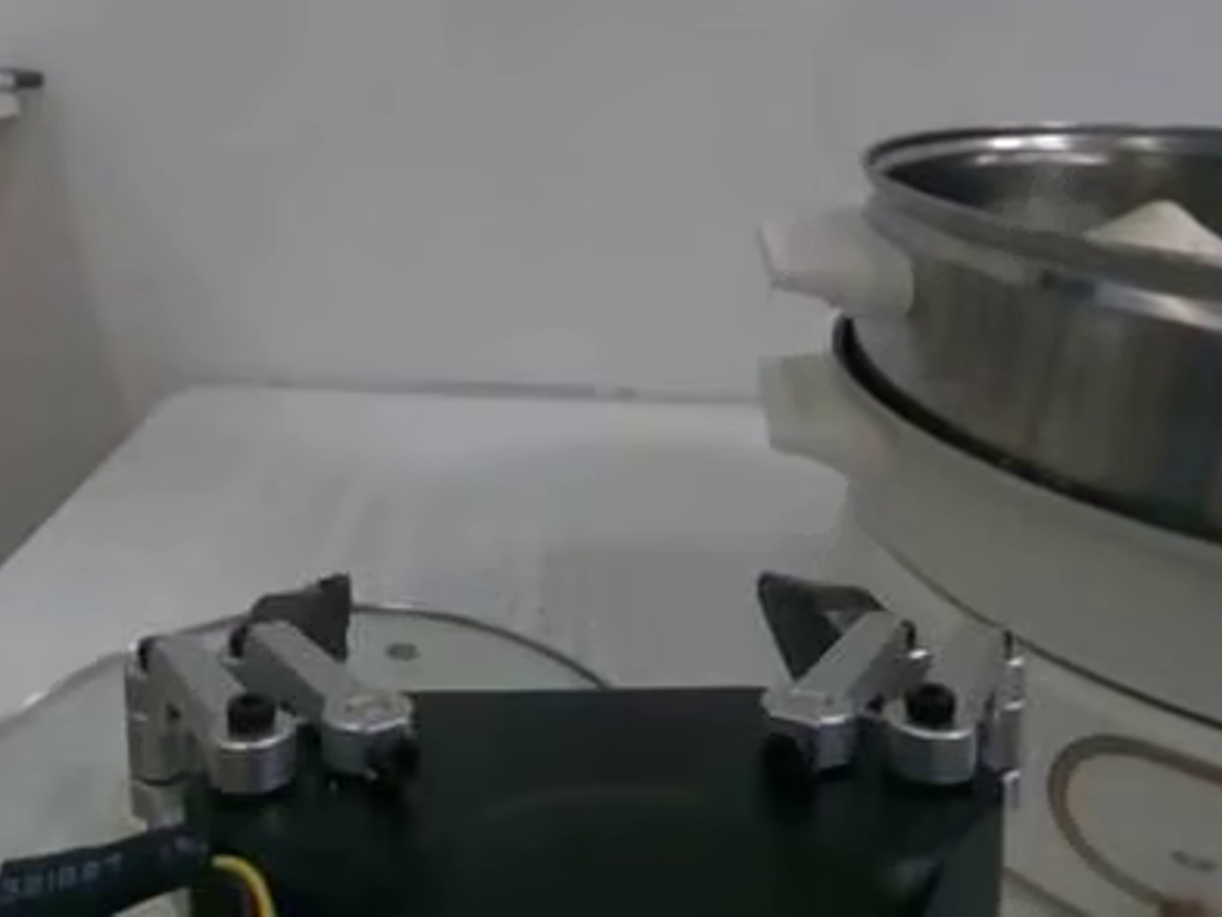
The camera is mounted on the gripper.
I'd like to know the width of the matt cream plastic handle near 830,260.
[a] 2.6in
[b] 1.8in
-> [b]
